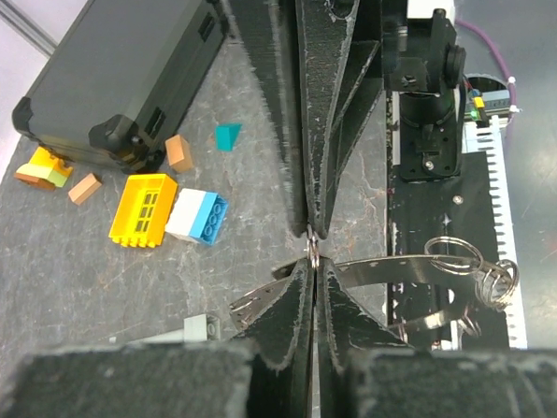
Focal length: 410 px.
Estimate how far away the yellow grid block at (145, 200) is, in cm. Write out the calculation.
Actual size: about 10.5 cm
Endpoints: (132, 246), (154, 174)
Apparent size = sqrt((154 - 132)^2 + (246 - 174)^2) = 75 px
Distance = focal length * actual size / apparent size = 410 * 10.5 / 75 = 57.4 cm
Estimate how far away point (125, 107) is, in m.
0.555
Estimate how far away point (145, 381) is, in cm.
3.2
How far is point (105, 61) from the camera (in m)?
0.598
